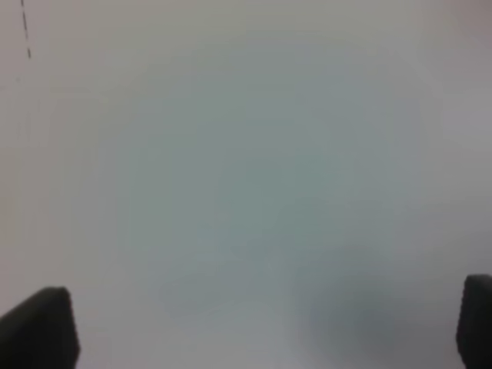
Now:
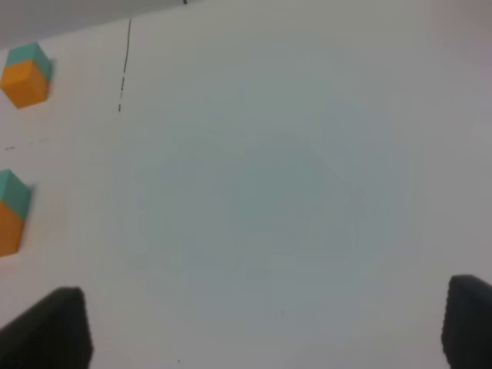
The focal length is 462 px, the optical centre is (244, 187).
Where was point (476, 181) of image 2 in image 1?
[453, 70]
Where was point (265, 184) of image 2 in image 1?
[224, 117]
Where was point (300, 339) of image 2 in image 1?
[291, 281]
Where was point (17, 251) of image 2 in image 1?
out of view
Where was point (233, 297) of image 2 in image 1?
[215, 250]
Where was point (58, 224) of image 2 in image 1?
[12, 203]
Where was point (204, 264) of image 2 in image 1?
[178, 219]
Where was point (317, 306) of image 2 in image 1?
[303, 244]
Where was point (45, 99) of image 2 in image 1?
out of view
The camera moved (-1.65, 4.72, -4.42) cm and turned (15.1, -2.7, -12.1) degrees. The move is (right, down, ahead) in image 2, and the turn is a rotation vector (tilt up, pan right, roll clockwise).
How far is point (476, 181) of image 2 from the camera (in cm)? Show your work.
In image 1: (453, 70)
Lens distortion: small
Corrected for the turn = (453, 70) rotated by (-15.1, 2.7, 12.1) degrees = (483, 241)
Shift in y = 241 - 181 = 60 px
Pixels from centre = 241 - 187 = 54 px
Depth = (focal length · move down - pixels from centre · move ahead) / shift = (462 · 4.72 - 54 · (-4.42)) / 60 = (2180.64 - (-238.68)) / 60 = 2419.32 / 60 = 40.3 cm
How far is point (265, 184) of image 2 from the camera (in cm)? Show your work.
In image 1: (224, 117)
Lens distortion: small
Corrected for the turn = (224, 117) rotated by (-15.1, 2.7, 12.1) degrees = (248, 238)
Shift in y = 238 - 184 = 54 px
Pixels from centre = 238 - 187 = 51 px
Depth = (focal length · move down - pixels from centre · move ahead) / shift = (462 · 4.72 - 51 · (-4.42)) / 54 = (2180.64 - (-225.42)) / 54 = 2406.06 / 54 = 44.6 cm
